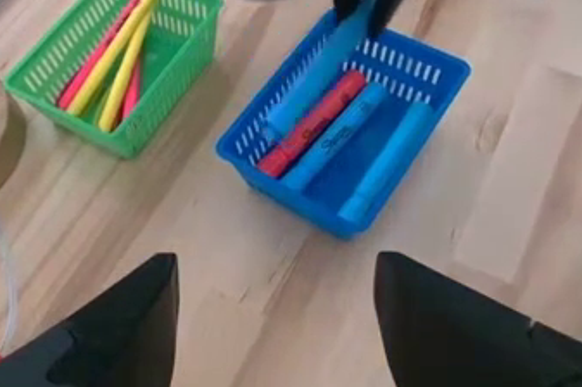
At what distance from the camera does the blue basket at [430, 69] appear? [centimetres] Answer in a sentence.

Along the camera's viewing axis, the blue basket at [430, 69] is 40.5 cm out.

How much lateral travel brings the tool tip in line with the blue basket at [430, 69]? [centimetres] Answer in a sentence.

The off-center distance of the blue basket at [430, 69] from the gripper centerline is 13.4 cm right.

